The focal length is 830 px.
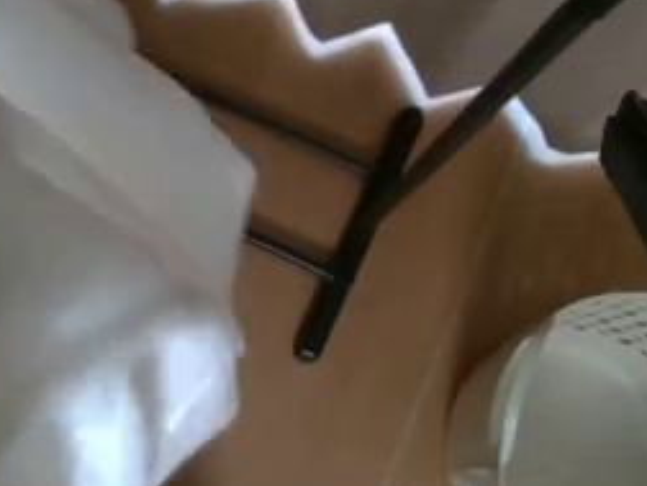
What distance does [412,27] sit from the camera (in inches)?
47.70

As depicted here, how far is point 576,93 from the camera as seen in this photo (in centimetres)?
117.1

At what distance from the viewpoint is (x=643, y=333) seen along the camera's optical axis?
1130 mm

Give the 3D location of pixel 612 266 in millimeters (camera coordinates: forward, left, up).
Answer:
(1332, -437, -33)

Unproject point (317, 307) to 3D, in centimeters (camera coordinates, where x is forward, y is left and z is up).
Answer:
(122.0, 1.2, -9.0)

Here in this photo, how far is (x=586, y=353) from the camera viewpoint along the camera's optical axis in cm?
123.9

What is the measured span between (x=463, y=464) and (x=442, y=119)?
1.682 ft

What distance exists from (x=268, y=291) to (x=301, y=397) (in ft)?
0.51

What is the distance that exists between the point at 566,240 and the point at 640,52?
398mm

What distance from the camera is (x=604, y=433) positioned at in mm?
1232

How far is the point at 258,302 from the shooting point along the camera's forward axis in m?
1.22

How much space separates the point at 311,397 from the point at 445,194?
14.40 inches

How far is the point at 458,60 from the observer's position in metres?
1.14

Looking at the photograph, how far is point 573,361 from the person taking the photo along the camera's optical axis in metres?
1.23

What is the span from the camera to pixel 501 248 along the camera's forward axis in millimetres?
1304

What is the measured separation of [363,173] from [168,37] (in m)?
0.37

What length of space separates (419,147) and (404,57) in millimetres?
145

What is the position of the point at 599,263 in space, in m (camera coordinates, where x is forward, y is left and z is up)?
(1.329, -0.417, -0.029)
